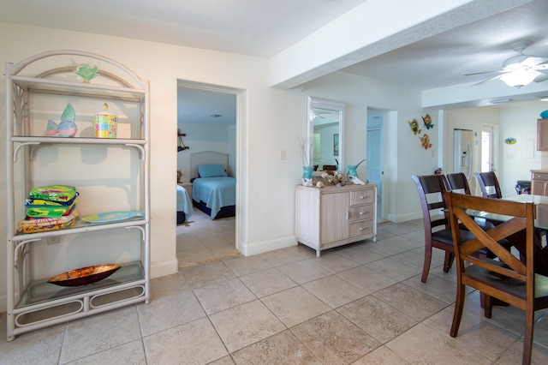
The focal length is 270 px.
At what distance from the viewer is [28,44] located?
6.92 feet

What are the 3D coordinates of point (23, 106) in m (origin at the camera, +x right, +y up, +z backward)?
(-1.89, 0.57, -2.04)

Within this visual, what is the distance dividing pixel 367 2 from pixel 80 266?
3085 millimetres

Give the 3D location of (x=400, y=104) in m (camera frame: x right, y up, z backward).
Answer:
(2.11, 1.31, -4.50)

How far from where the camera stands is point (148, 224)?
2.07m

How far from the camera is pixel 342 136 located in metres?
3.79

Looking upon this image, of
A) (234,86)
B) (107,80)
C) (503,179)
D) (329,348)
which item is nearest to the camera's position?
(329,348)

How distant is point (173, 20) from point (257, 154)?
1.50 meters

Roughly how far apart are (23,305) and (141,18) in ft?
7.24

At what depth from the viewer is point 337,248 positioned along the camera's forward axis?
3.38 m

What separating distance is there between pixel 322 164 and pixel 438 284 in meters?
1.90

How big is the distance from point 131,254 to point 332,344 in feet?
6.31

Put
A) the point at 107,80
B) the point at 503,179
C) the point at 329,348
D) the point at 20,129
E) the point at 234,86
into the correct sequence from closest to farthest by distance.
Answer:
the point at 329,348 → the point at 20,129 → the point at 107,80 → the point at 234,86 → the point at 503,179

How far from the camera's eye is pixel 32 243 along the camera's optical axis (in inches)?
84.5

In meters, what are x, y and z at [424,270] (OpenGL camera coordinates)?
(1.36, -0.80, -2.45)

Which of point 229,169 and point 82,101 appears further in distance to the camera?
point 229,169

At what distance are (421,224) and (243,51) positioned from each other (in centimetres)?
384

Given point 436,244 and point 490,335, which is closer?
point 490,335

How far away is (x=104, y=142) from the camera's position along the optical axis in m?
1.99

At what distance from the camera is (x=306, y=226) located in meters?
3.26

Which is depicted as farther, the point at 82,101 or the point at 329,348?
the point at 82,101

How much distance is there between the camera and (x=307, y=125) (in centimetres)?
346

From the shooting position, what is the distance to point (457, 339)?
1689mm
